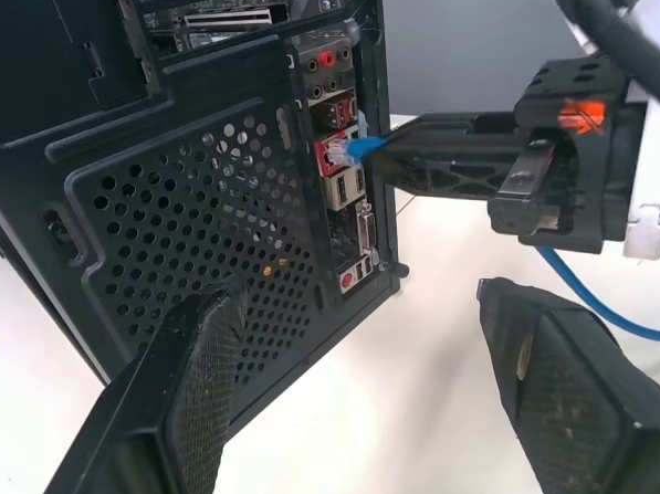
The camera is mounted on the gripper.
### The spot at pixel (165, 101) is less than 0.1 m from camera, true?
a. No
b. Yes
a.

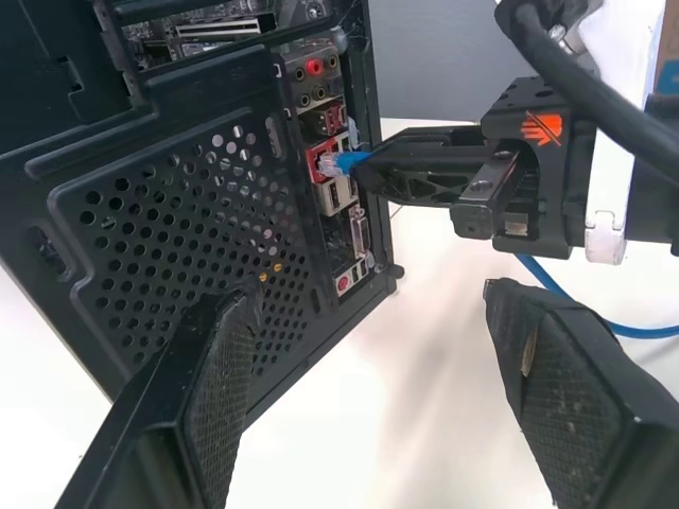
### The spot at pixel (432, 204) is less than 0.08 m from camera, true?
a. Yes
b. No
b.

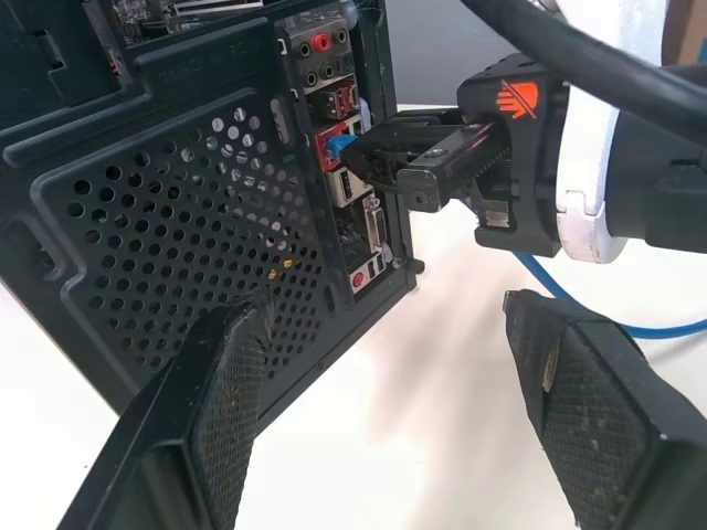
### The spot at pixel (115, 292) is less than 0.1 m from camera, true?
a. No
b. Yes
a.

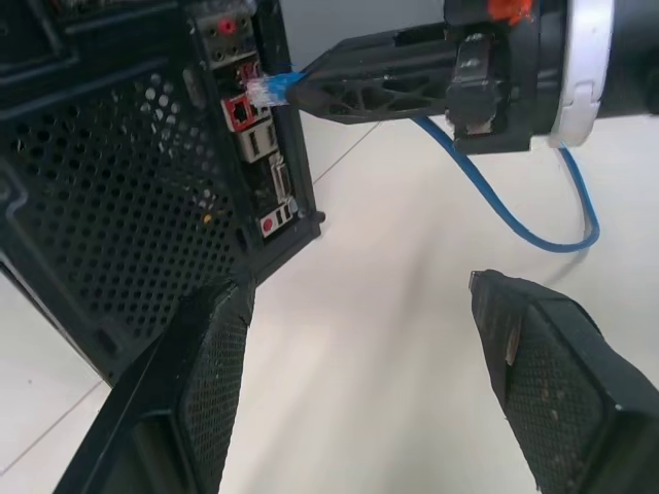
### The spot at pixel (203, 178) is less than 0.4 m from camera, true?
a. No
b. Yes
b.

